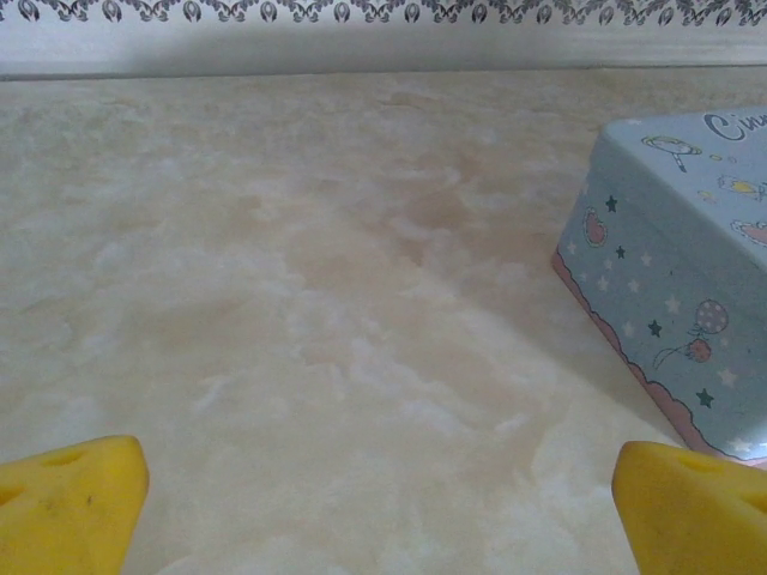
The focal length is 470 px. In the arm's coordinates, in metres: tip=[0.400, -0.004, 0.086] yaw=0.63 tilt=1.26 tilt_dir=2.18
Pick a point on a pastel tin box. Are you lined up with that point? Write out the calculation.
Pastel tin box: at (662, 254)
Spot straight below the gripper: (361, 573)
Error right in the picture ≈ 0.108 m
Error up in the picture ≈ 0.095 m
Picture right, in the arm's axes = (cos(yaw), sin(yaw)) = (cos(0.63), sin(0.63)) = (0.808, 0.589)
Picture up, in the arm's axes = (-sin(yaw), cos(yaw)) = (-0.589, 0.808)
Move = error right × picture right + error up × picture up = 0.108 × (0.808, 0.589) + 0.095 × (-0.589, 0.808) = (0.031, 0.140) m
New position = tip + move = (0.400, -0.004) + (0.031, 0.140) = (0.431, 0.136) m
Distance to move = √(0.031² + 0.140²) = 0.143 m
Lined up (within 0.02 m)? 0.143 ≥ 0.02, so no
